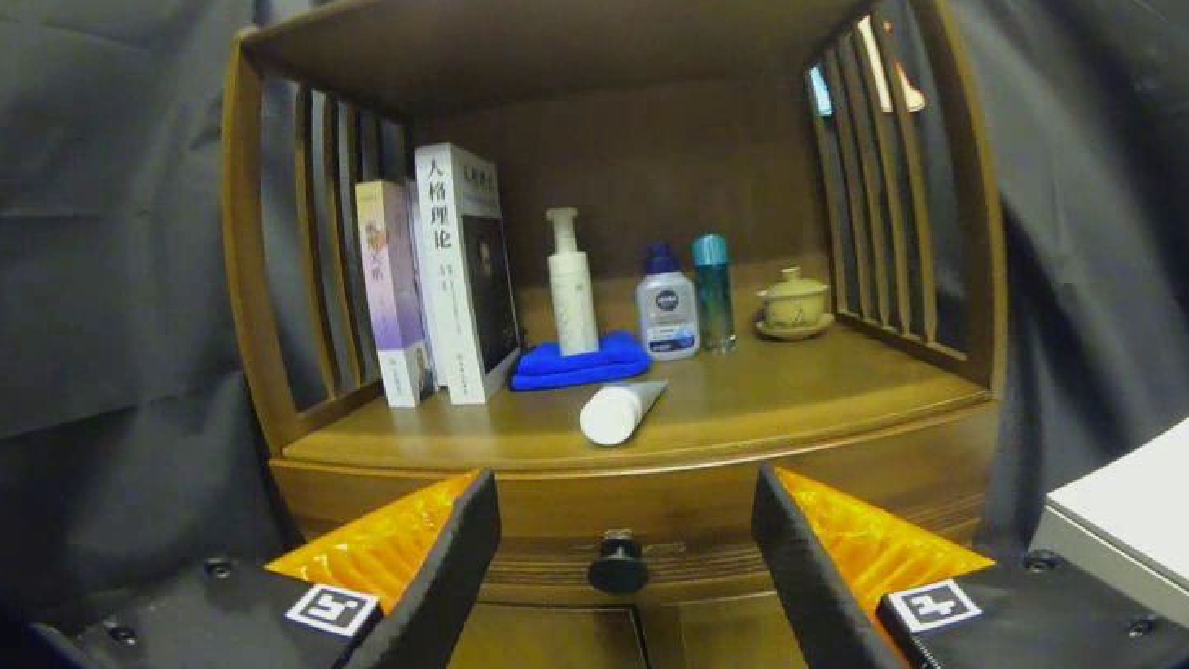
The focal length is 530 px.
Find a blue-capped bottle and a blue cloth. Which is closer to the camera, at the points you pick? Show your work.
Blue-capped bottle: at (710, 249), depth ≈ 55.5 cm
Blue cloth: at (544, 371), depth ≈ 49.6 cm
Compare the depths: 49.6 < 55.5
Answer: blue cloth
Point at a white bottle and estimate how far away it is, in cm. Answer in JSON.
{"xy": [565, 262], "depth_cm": 55.7}
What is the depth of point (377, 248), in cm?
45.0
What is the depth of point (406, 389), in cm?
45.4
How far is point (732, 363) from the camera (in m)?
0.517
